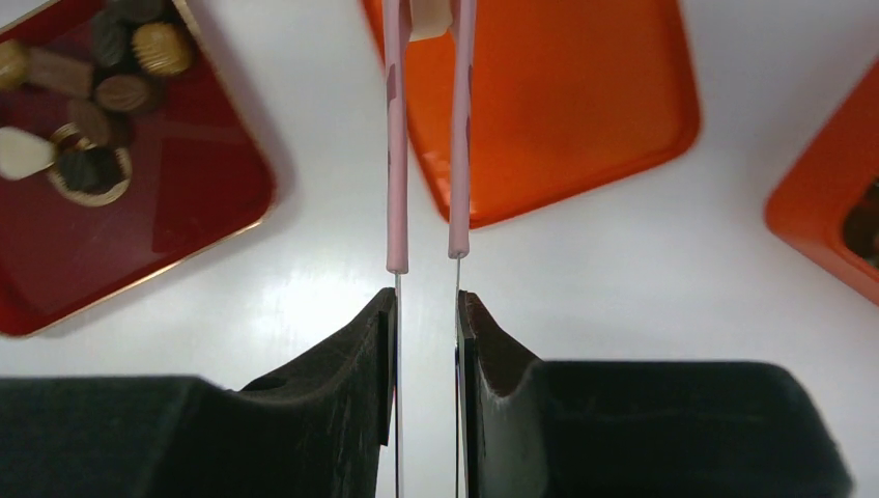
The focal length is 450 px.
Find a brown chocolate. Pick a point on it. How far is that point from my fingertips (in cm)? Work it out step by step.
Where the fingertips would meet: at (430, 303), depth: about 14.9 cm
Brown chocolate: at (126, 93), depth: about 27.8 cm
Ahead = object depth - fingertip depth = 27.8 - 14.9 = 12.9 cm
Right of the fingertips: about -19.5 cm
Down from the fingertips: about -11.4 cm
Total distance = sqrt(ahead^2 + right^2 + down^2) = sqrt(12.9^2 + (-19.5)^2 + (-11.4)^2) = 26.0 cm
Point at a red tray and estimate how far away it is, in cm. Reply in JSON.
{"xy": [81, 253], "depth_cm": 31.6}
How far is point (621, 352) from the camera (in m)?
0.343
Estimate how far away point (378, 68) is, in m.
0.292
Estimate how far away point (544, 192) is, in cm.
31.2
